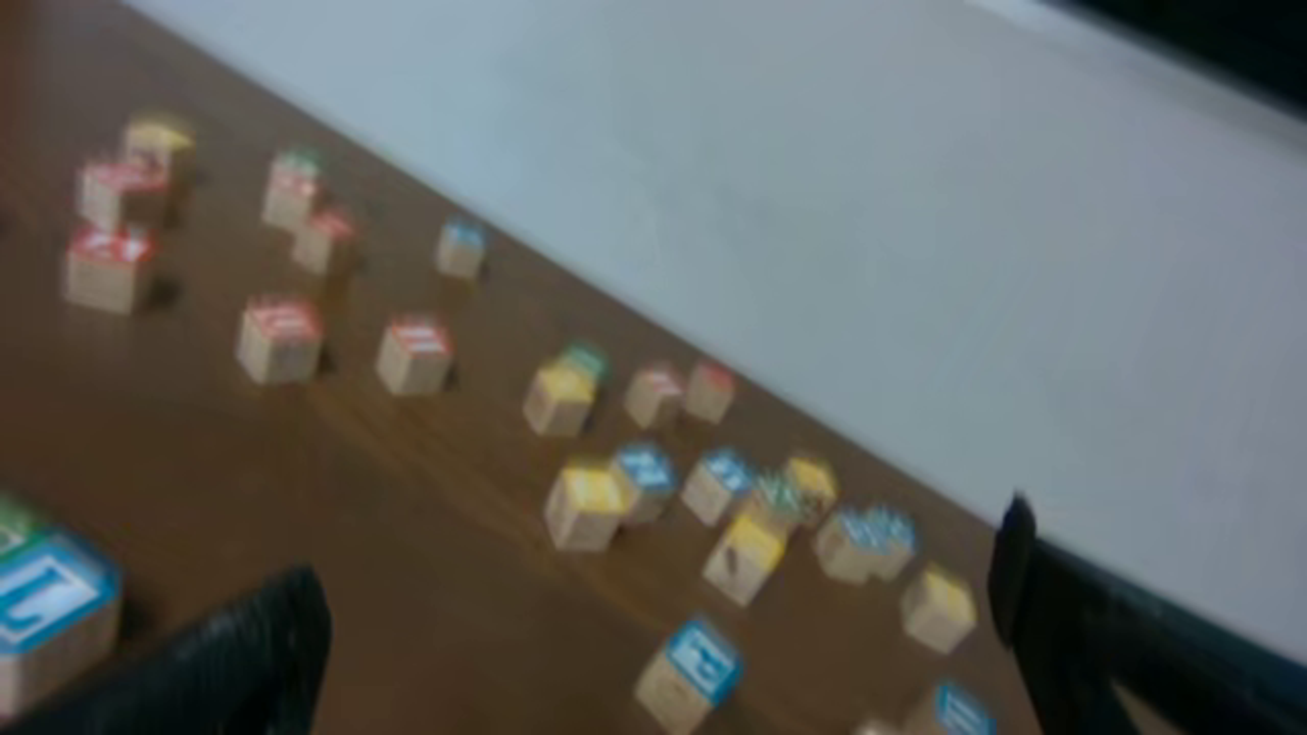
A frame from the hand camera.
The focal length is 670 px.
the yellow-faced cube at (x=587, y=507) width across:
3.9cm.
